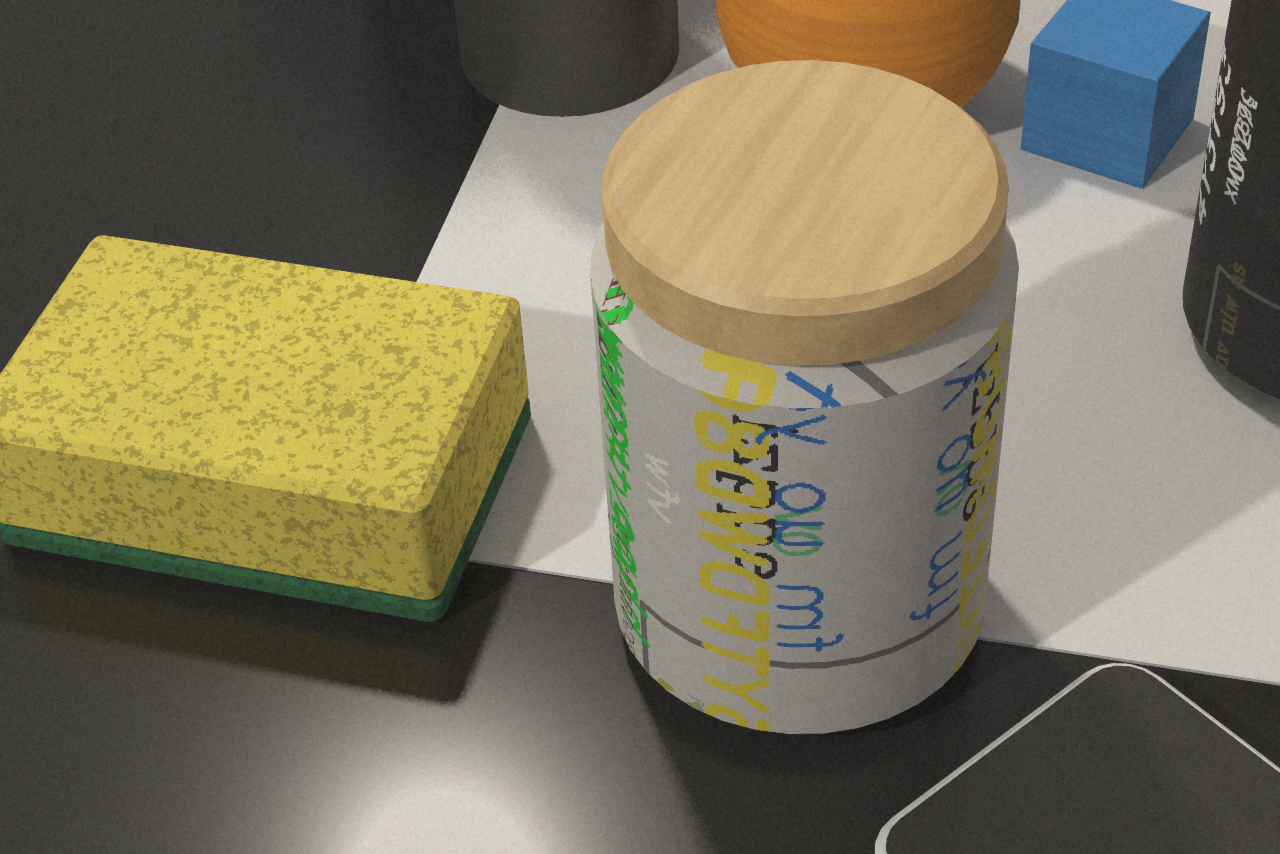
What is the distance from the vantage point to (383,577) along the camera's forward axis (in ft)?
1.53

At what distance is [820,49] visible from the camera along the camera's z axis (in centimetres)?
54.3

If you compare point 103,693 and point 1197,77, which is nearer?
point 103,693

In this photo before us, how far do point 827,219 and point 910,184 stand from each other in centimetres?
1.7

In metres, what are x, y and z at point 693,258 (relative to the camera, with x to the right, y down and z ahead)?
(0.009, -0.028, 0.377)

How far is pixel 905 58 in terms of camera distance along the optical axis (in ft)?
1.78

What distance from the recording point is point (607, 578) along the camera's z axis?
48.0 cm

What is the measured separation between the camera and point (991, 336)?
39.0 cm

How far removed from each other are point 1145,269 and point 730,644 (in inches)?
6.94

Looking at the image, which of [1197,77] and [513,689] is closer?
[513,689]

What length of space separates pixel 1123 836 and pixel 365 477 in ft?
0.54

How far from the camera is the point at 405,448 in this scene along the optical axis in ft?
1.51

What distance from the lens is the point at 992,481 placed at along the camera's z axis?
0.42 meters

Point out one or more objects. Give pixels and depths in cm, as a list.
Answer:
- sponge (262,424): 46.6 cm

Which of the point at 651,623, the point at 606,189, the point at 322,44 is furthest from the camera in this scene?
the point at 322,44

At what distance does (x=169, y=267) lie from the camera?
1.651ft

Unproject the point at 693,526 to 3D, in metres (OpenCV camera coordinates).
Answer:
(0.010, 0.018, 0.409)

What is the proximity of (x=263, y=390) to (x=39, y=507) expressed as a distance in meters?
0.06
